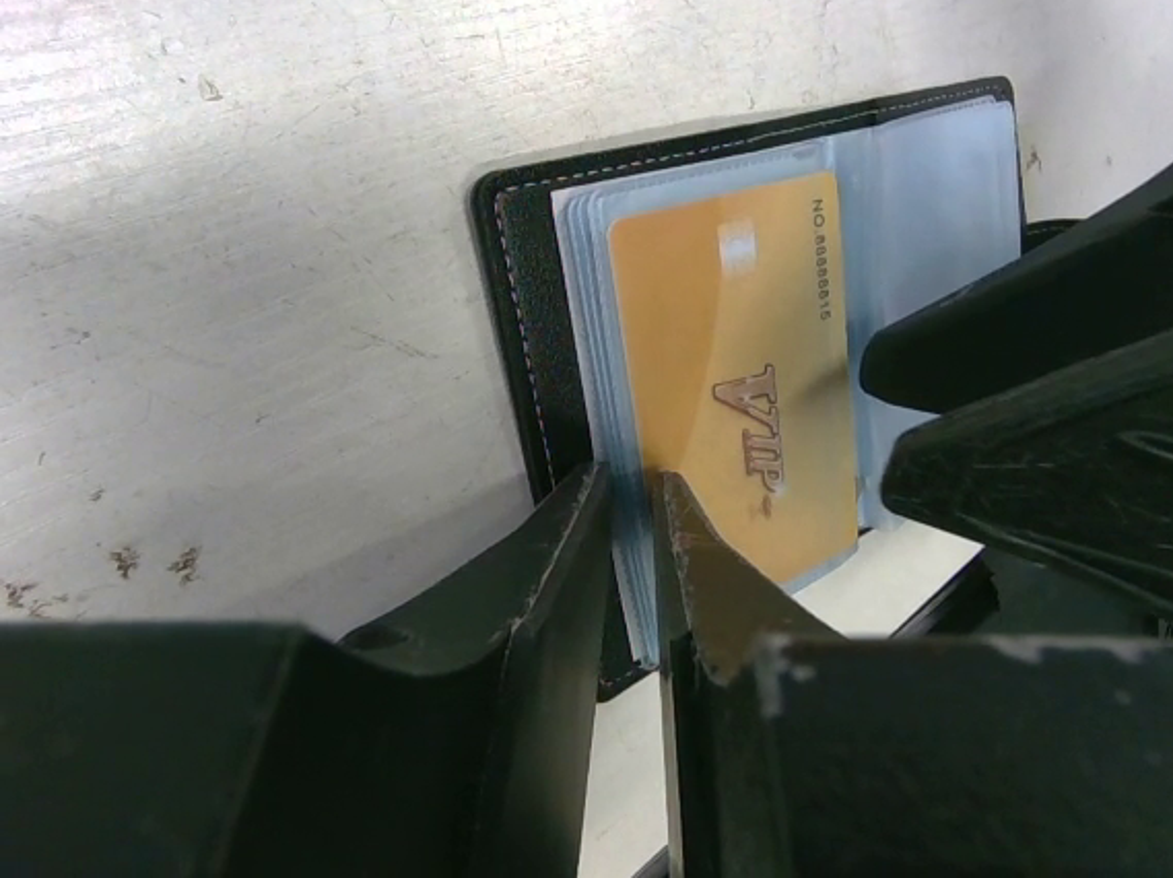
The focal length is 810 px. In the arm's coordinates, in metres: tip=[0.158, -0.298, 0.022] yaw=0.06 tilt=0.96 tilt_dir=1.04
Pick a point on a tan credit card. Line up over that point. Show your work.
Tan credit card: pixel (730, 281)
Going straight down, the gripper lands at: (624, 484)
Gap right in the image ≈ 0.021 m
Gap up in the image ≈ 0.038 m
Image right, in the arm's axes = (cos(yaw), sin(yaw)) = (cos(0.06), sin(0.06)) = (0.998, 0.060)
Image up, in the arm's axes = (-sin(yaw), cos(yaw)) = (-0.060, 0.998)
Move = gap right * image right + gap up * image up = 0.021 * (0.998, 0.060) + 0.038 * (-0.060, 0.998) = (0.019, 0.039) m
New position = tip + move = (0.158, -0.298) + (0.019, 0.039) = (0.177, -0.259) m
Length of the move = sqrt(0.019^2 + 0.039^2) = 0.043 m
Lined up already (within 0.02 m)? 0.043 >= 0.02, so no
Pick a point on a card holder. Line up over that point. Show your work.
Card holder: pixel (510, 203)
Going straight down, the gripper lands at: (624, 484)
Gap right in the image ≈ -0.020 m
Gap up in the image ≈ 0.050 m
Image right, in the arm's axes = (cos(yaw), sin(yaw)) = (cos(0.06), sin(0.06)) = (0.998, 0.060)
Image up, in the arm's axes = (-sin(yaw), cos(yaw)) = (-0.060, 0.998)
Move = gap right * image right + gap up * image up = -0.020 * (0.998, 0.060) + 0.050 * (-0.060, 0.998) = (-0.023, 0.049) m
New position = tip + move = (0.158, -0.298) + (-0.023, 0.049) = (0.135, -0.249) m
Length of the move = sqrt((-0.023)^2 + 0.049^2) = 0.054 m
Lined up already (within 0.02 m)? 0.054 >= 0.02, so no
